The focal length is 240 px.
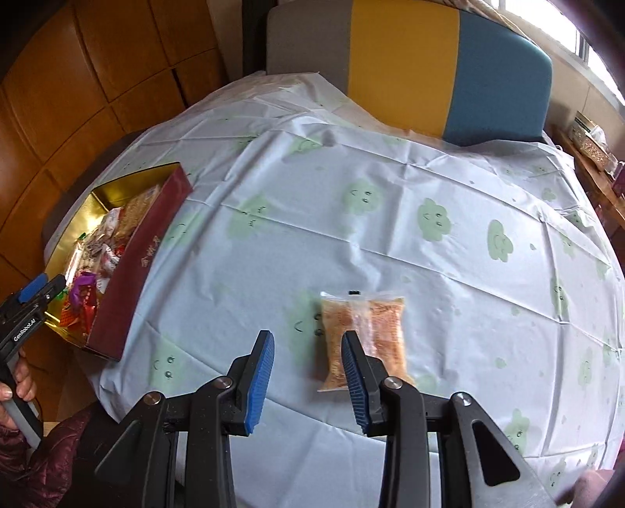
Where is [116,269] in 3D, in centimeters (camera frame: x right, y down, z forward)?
(-19.7, -0.4, 19.2)

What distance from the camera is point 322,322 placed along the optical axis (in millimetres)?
206

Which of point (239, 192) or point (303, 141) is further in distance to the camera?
point (303, 141)

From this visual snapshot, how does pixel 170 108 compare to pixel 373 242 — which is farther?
pixel 170 108

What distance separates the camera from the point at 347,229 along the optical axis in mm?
253

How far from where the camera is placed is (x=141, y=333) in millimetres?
212

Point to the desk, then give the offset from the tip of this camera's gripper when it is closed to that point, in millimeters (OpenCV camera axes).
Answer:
(449, 274), offset (148, -35, 89)

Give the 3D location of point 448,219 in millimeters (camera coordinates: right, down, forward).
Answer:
(173, -65, 252)

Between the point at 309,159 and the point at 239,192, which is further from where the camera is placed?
the point at 309,159

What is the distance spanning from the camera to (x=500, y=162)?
49.4cm

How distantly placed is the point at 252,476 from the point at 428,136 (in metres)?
0.954

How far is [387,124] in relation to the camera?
2.388 feet

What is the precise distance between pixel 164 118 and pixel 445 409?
139.4 cm

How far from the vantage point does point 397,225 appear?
252 mm

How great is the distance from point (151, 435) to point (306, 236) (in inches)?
8.97

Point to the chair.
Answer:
(430, 67)

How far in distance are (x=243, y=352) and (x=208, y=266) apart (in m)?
0.102

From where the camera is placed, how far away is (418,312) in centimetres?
20.4

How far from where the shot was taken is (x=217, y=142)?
38.8 centimetres

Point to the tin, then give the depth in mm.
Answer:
(141,266), 232 mm
